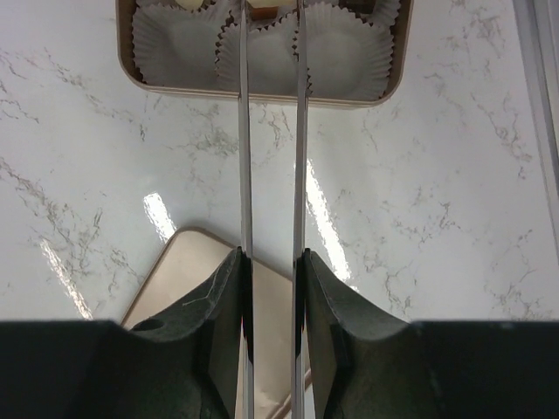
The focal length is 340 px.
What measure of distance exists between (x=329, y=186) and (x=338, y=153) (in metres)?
0.029

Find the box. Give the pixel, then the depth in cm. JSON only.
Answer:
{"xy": [127, 66], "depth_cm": 22.0}

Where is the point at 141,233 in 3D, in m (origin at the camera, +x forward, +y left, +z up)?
(0.302, 0.121, -0.020)

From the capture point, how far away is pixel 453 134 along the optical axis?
0.287m

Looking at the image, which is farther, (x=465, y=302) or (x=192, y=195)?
(x=465, y=302)

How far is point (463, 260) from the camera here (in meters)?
0.316

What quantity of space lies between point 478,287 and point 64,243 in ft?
1.264

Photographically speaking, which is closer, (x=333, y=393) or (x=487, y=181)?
(x=333, y=393)

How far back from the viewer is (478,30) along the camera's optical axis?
267 mm

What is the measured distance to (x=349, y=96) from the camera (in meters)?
0.270

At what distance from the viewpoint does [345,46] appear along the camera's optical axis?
26.2cm

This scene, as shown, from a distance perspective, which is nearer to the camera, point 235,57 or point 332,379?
point 332,379

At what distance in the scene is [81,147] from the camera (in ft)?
0.924

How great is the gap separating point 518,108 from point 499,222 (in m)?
0.099

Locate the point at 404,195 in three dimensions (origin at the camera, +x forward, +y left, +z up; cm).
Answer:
(29.9, -11.1, 1.3)

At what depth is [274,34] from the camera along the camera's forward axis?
24.7 cm

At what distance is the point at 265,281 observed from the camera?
0.314 m

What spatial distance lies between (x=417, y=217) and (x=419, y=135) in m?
0.072
